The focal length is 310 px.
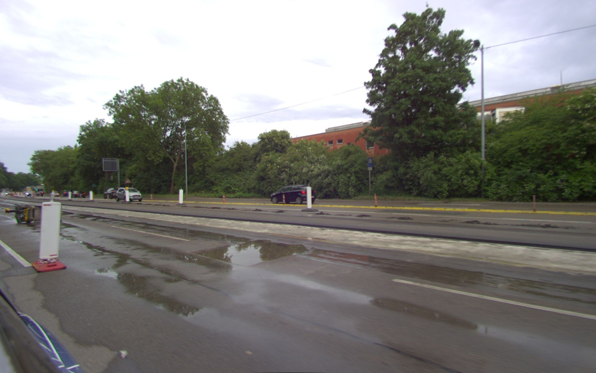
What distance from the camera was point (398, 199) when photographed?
23098mm

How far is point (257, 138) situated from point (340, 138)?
10.4 metres

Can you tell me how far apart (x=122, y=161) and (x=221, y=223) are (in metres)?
62.5

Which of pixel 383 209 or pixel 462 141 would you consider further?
pixel 462 141

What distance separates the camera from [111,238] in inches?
364

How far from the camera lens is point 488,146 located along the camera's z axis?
65.8 feet

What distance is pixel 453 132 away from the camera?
2117cm

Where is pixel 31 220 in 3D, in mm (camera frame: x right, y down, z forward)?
(-12766, 1683, 15118)

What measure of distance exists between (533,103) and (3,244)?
89.9 ft

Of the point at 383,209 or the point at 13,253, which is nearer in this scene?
the point at 13,253

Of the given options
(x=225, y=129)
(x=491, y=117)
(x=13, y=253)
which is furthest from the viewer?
(x=225, y=129)

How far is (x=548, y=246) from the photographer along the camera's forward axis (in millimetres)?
6512

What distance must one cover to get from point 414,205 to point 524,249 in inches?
488

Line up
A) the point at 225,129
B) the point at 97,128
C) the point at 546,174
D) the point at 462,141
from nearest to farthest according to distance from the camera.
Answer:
the point at 546,174 → the point at 462,141 → the point at 225,129 → the point at 97,128

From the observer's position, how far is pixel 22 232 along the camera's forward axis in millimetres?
11162

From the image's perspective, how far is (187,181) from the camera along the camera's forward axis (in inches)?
1767

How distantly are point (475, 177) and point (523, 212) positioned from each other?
8.03m

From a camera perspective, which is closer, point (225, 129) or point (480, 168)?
point (480, 168)

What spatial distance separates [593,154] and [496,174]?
15.3 feet

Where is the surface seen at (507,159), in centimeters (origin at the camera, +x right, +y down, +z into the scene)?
(1329, -154, 1920)

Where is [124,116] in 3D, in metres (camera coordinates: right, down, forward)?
(-23.98, -9.53, 44.01)

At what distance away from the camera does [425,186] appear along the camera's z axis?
22.4m

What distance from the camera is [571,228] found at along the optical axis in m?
8.38
